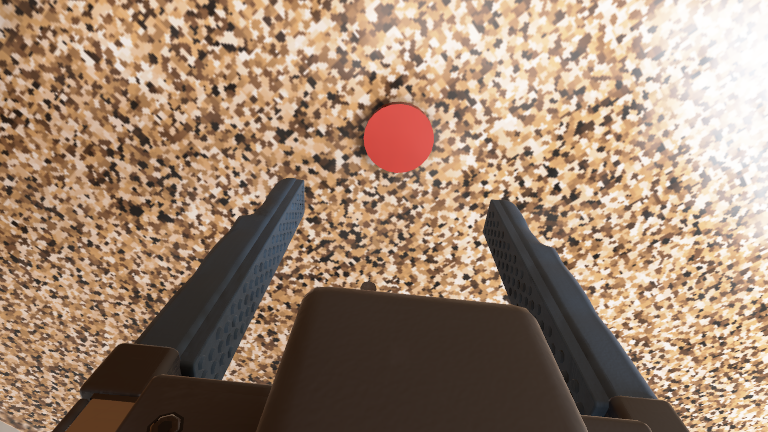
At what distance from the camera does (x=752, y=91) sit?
0.737ft

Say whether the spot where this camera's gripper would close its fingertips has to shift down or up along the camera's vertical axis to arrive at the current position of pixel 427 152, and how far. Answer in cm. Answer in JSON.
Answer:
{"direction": "up", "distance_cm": 3.6}

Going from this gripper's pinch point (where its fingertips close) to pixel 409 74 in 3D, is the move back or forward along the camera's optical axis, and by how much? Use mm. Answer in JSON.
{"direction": "forward", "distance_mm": 58}

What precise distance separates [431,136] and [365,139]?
41mm

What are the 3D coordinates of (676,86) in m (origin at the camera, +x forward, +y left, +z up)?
(0.225, -0.174, 0.077)

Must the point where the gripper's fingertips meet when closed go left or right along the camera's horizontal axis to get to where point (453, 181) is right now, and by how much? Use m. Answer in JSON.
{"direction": "right", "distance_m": 0.042}

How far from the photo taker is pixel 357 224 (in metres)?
0.275

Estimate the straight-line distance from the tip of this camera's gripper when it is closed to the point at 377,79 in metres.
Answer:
0.099

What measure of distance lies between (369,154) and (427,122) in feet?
0.136

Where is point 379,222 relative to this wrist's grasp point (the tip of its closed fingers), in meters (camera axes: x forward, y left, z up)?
(0.105, 0.009, -0.009)

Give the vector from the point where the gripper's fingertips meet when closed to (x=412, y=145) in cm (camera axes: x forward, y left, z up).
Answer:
(7.0, -1.3, 4.0)

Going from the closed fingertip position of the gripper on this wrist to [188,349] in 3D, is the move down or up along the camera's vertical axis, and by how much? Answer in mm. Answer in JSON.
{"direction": "down", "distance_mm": 32}

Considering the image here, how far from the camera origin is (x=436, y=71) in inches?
8.87

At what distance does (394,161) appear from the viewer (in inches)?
9.59

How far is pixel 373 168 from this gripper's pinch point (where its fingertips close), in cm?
9.1

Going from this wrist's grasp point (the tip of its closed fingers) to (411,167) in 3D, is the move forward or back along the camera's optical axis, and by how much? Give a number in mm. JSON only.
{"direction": "forward", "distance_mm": 77}

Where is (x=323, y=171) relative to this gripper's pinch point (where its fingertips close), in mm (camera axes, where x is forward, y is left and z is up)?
(88, 46, 26)

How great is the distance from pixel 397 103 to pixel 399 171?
43mm

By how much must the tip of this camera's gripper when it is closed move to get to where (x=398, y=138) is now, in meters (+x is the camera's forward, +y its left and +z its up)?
(0.068, -0.004, 0.044)

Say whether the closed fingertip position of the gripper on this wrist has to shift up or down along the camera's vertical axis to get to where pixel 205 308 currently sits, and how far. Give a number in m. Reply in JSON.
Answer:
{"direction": "down", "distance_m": 0.026}
